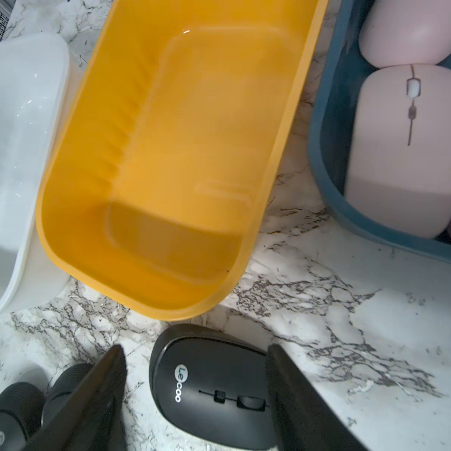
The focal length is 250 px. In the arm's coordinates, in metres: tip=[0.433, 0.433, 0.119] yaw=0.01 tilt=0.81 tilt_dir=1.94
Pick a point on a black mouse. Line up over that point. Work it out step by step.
Black mouse: at (207, 370)
Spot straight below the gripper: (245, 333)
Offset right in the image ≈ -0.020 m
Offset up in the image ≈ -0.019 m
Image right, in the arm's axes = (cos(yaw), sin(yaw)) = (cos(0.01), sin(0.01)) = (1.000, 0.010)
Image up, in the arm's axes = (-sin(yaw), cos(yaw)) = (-0.010, 1.000)
Move = offset right × image right + offset up × image up = -0.020 × (1.000, 0.010) + (-0.019) × (-0.010, 1.000) = (-0.020, -0.019) m
Target = tip + move = (0.433, 0.433) + (-0.020, -0.019) = (0.413, 0.414) m
Distance to move = √((-0.020)² + (-0.019)²) = 0.028 m
Lined up to begin with (within 0.02 m)? 0.028 ≥ 0.02, so no
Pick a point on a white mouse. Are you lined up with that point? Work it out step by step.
White mouse: at (407, 151)
Spot straight below the gripper: (245, 333)
Offset right in the image ≈ 0.105 m
Offset up in the image ≈ 0.100 m
Image right, in the arm's axes = (cos(yaw), sin(yaw)) = (cos(0.01), sin(0.01)) = (1.000, 0.010)
Image up, in the arm's axes = (-sin(yaw), cos(yaw)) = (-0.010, 1.000)
Move = offset right × image right + offset up × image up = 0.105 × (1.000, 0.010) + 0.100 × (-0.010, 1.000) = (0.104, 0.101) m
Target = tip + move = (0.433, 0.433) + (0.104, 0.101) = (0.537, 0.534) m
Distance to move = √(0.104² + 0.101²) = 0.145 m
Lined up (within 0.02 m)? 0.145 ≥ 0.02, so no
